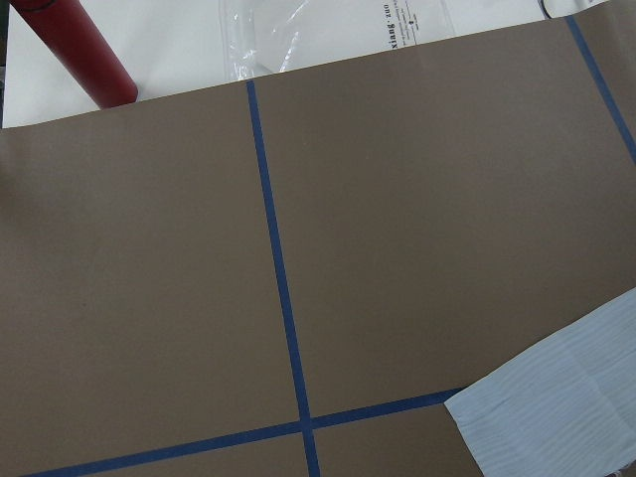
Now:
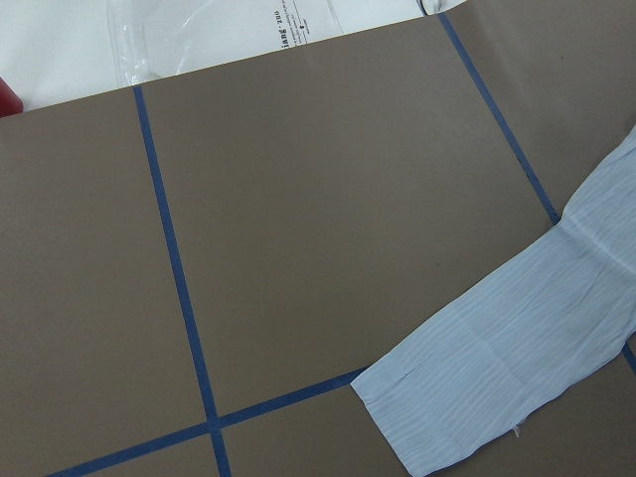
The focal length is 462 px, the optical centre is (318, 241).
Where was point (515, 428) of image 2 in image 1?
[616, 472]
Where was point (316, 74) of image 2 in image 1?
[429, 77]
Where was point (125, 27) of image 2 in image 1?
[235, 16]
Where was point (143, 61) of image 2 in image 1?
[251, 51]
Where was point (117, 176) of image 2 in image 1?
[227, 170]
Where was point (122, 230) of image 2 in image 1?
[229, 224]
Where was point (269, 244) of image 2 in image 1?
[371, 252]
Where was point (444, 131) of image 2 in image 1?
[564, 147]
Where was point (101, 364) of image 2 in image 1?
[204, 352]
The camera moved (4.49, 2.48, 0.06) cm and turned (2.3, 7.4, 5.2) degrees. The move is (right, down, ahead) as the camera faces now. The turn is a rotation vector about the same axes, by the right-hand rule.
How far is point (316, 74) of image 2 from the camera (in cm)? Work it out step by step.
Same point in image 1: (429, 77)
Lens distortion: small
Without the rotation = (429, 77) rotated by (-2.3, -7.4, -5.2) degrees = (353, 94)
Shift in x = 353 - 316 = 37 px
Pixels from centre = 353 - 318 = 35 px
Depth = (focal length * move right - pixels from centre * move ahead) / shift = (462 * 4.49 - 35 * 0.06) / 37 = (2074.38 - 2.1) / 37 = 2072.28 / 37 = 56.0 cm
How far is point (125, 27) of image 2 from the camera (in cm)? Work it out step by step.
Same point in image 1: (235, 16)
Lens distortion: small
Without the rotation = (235, 16) rotated by (-2.3, -7.4, -5.2) degrees = (154, 42)
Shift in x = 154 - 125 = 29 px
Pixels from centre = 154 - 318 = -164 px
Depth = (focal length * move right - pixels from centre * move ahead) / shift = (462 * 4.49 - (-164) * 0.06) / 29 = (2074.38 - (-9.84)) / 29 = 2084.22 / 29 = 71.9 cm
